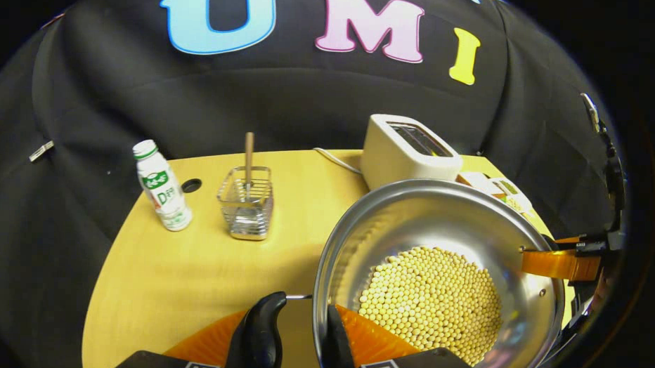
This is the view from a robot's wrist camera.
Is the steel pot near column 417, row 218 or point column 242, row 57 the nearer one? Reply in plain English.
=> I'd say the steel pot near column 417, row 218.
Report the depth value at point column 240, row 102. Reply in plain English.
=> 44.0 centimetres or so.
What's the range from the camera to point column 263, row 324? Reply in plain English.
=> Looks like 9.9 centimetres.
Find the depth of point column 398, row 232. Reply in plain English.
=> I'd say 20.7 centimetres.
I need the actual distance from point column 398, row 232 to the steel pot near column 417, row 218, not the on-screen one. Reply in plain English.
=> My estimate is 2.5 centimetres.
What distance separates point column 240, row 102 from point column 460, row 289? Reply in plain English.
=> 52.6 centimetres
